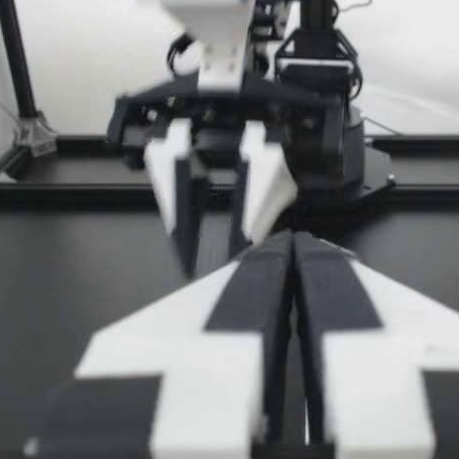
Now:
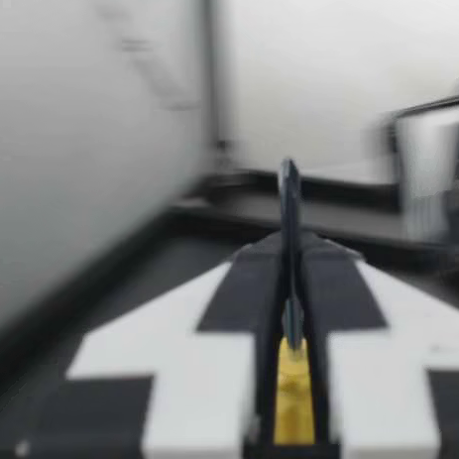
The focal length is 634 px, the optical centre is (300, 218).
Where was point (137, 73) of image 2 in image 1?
out of view
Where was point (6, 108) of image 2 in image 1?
out of view
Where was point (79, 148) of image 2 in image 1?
out of view
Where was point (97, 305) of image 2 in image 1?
out of view
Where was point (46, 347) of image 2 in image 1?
out of view
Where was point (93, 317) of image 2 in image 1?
out of view
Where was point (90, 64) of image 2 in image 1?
out of view
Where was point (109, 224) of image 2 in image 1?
out of view
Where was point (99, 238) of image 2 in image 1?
out of view
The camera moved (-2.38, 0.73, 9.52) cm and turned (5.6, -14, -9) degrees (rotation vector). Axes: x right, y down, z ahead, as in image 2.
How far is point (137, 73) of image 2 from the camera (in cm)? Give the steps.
In image 1: out of view, so can't triangulate
Estimated depth ~ 70.5 cm
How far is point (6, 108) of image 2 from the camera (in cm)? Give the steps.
In image 1: out of view, so can't triangulate
Estimated depth ~ 52.6 cm
